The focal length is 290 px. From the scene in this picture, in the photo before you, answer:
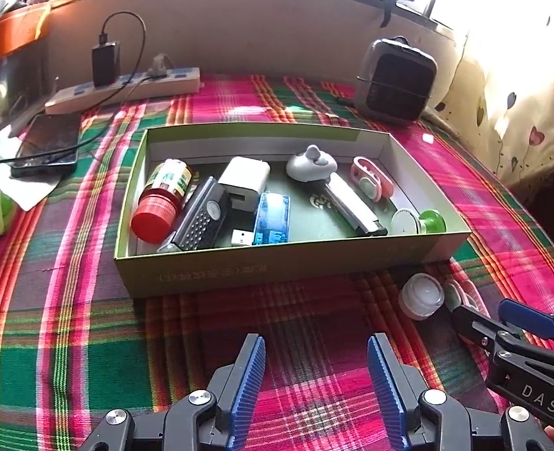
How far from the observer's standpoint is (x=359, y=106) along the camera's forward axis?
409 millimetres

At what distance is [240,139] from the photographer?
0.829ft

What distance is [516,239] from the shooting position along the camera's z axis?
0.259 m

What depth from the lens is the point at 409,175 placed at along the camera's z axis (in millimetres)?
255

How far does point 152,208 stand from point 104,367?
3.61 inches

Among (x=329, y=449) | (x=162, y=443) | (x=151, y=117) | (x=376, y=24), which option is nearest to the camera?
(x=162, y=443)

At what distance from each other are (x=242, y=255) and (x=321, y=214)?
9.6 cm

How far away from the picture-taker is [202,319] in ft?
0.484

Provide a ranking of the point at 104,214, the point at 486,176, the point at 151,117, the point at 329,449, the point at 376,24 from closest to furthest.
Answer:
1. the point at 329,449
2. the point at 104,214
3. the point at 151,117
4. the point at 486,176
5. the point at 376,24

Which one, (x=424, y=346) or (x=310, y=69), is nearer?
(x=424, y=346)

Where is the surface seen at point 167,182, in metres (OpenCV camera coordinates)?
(-0.070, -0.029, 0.176)

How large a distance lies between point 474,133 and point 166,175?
0.664m

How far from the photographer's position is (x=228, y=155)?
25.8 centimetres

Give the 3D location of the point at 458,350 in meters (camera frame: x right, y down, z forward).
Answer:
(0.119, 0.079, 0.150)

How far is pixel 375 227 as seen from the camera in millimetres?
202

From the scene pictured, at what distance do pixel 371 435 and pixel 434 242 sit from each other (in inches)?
5.28

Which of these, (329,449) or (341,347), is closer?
(329,449)

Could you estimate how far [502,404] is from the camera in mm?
119

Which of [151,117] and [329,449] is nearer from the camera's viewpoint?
[329,449]

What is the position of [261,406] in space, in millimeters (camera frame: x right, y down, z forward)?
(-10, 84, 118)

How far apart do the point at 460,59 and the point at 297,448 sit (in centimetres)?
72.9

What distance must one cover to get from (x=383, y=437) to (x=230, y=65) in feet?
1.970

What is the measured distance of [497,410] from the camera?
11.6 cm
